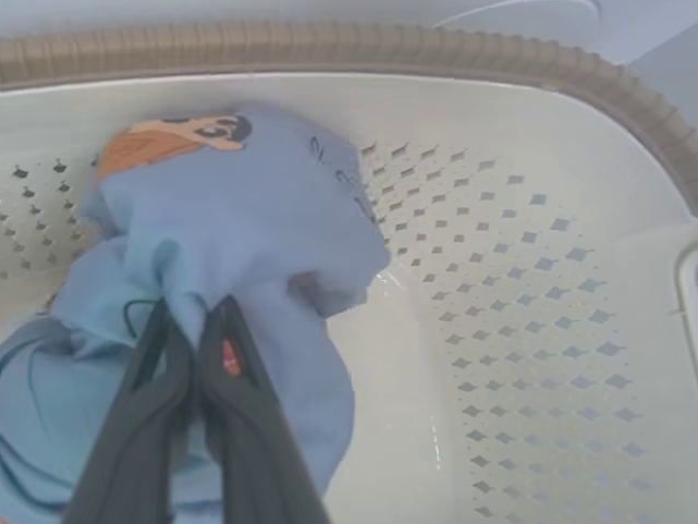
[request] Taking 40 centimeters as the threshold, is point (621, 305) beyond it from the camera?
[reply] No.
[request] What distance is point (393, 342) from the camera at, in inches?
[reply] 10.9 inches.
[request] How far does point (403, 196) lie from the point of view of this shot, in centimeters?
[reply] 21.6 centimeters.
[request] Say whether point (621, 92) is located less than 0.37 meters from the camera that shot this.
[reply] Yes.
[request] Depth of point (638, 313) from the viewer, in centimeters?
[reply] 21.8 centimeters.
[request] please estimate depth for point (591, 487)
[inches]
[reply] 9.6 inches.
